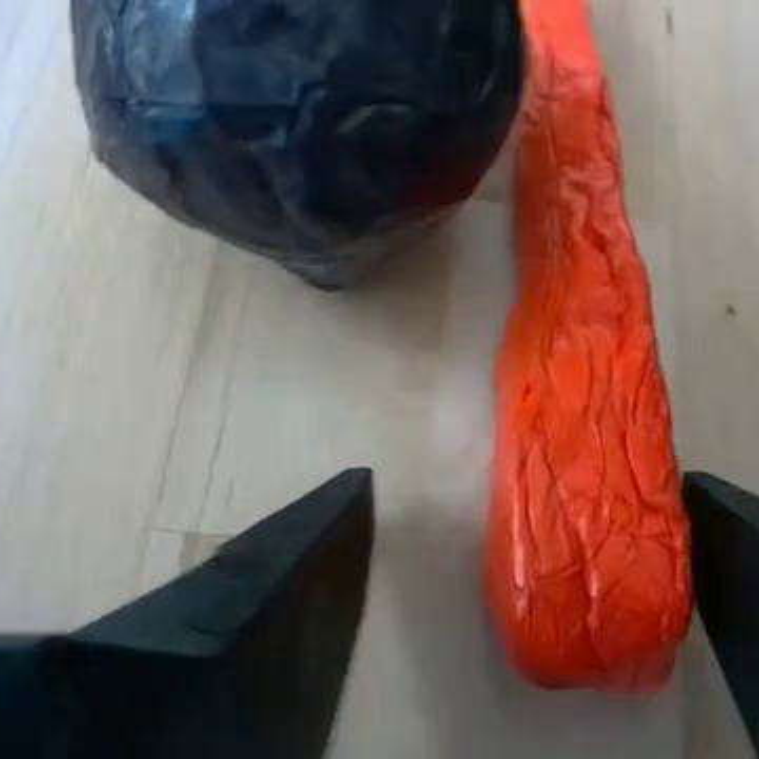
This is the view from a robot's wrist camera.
Query: Would a leftward swipe starting at the red chilli at (589, 424), as seen by the camera, head toward the dark plum at (294, 114)?
A) yes
B) no
Result: A) yes
Query: If the image's left-right axis were kept as is, which side of the dark plum at (294, 114) would the red chilli at (589, 424) be on: left or right?
A) left
B) right
Result: B) right
